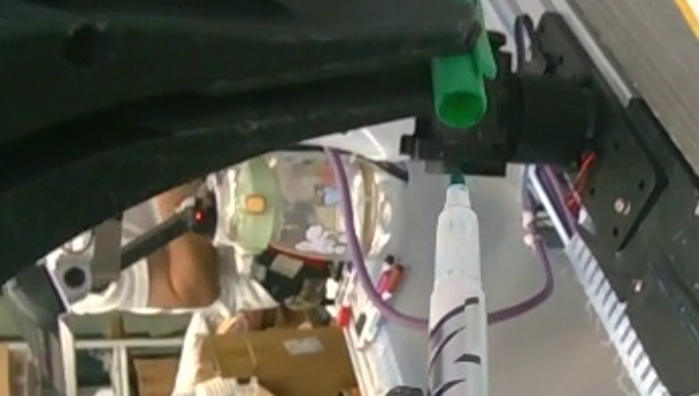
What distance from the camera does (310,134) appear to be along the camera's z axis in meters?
0.20

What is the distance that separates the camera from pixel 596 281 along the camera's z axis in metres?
0.59

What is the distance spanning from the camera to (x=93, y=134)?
183mm

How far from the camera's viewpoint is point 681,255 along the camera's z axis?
1.674 feet

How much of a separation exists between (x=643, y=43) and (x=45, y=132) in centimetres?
46.5

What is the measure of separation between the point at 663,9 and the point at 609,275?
177mm

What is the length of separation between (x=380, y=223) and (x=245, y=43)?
2.773ft

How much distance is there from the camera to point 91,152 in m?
0.18

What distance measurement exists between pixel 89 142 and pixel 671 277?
1.376 feet

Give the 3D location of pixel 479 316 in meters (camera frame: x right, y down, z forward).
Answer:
(0.022, 0.020, 0.143)

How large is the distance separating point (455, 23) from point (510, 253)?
0.55m

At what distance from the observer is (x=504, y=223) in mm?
738

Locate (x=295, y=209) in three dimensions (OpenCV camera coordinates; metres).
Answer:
(-0.054, 0.014, 0.976)

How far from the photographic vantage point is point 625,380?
55.7 cm

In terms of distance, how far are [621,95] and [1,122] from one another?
0.49 m

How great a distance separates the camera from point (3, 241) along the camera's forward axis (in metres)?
0.18

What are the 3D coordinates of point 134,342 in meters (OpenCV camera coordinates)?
(-1.017, 0.706, 4.356)

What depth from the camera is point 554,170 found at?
65.9 cm
